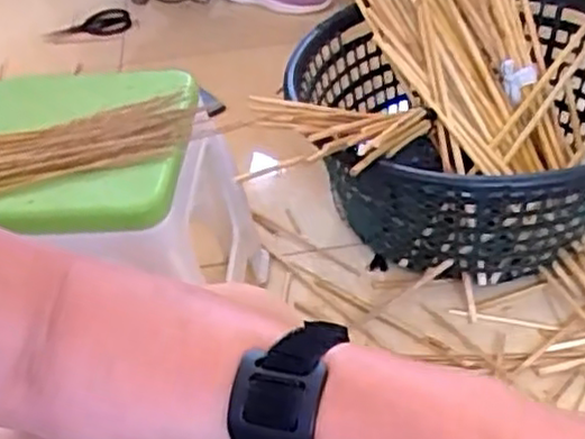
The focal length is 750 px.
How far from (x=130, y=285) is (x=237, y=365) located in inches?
2.57

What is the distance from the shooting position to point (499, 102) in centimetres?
107.7

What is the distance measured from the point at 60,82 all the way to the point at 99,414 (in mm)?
769

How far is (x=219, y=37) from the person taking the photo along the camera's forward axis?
1703 millimetres

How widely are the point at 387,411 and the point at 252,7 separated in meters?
1.52

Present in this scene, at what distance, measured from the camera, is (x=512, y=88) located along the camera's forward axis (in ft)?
3.71

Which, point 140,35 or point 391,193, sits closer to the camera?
point 391,193

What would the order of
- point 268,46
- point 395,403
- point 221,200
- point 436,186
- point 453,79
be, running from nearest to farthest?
1. point 395,403
2. point 436,186
3. point 221,200
4. point 453,79
5. point 268,46

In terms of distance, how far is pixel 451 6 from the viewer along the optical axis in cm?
114.2

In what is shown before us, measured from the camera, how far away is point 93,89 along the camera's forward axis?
96.4 centimetres

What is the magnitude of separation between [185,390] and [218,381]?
14mm

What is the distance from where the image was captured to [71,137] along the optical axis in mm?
740

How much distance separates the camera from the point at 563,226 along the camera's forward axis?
91.6cm

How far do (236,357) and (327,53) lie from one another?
0.88 m

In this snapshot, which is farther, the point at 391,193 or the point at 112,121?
the point at 391,193

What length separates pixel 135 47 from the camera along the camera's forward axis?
179.5cm

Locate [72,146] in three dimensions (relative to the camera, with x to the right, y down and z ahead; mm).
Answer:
(-211, -69, 734)

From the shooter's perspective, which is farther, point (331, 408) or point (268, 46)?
point (268, 46)

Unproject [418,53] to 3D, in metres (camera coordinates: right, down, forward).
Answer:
(0.182, -0.239, 1.103)

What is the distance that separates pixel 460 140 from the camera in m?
1.05

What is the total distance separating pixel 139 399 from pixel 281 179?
84.8 centimetres

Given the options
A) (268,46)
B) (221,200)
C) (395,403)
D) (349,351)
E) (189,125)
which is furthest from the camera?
(268,46)

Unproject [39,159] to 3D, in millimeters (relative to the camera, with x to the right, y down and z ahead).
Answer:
(-243, -56, 733)
